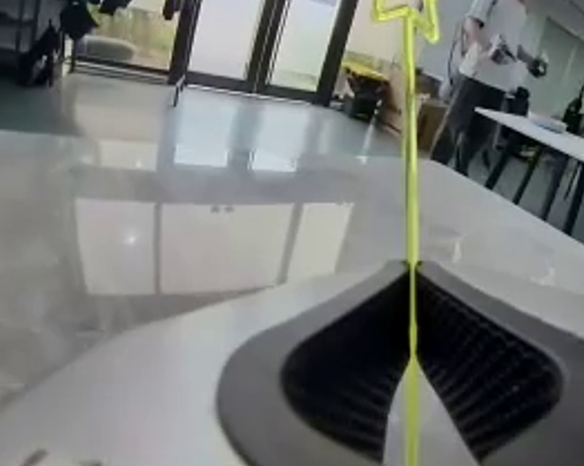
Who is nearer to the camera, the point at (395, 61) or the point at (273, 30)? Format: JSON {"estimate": "point at (273, 30)"}
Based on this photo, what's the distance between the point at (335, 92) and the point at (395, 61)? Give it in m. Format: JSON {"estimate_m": 0.82}
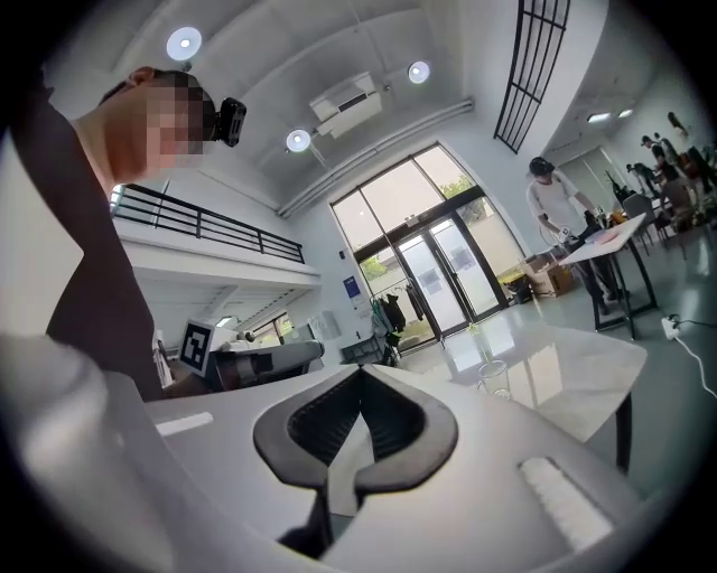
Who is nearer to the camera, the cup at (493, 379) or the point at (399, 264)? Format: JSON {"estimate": "cup at (493, 379)"}
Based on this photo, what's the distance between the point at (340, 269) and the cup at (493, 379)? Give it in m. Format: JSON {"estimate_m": 3.64}
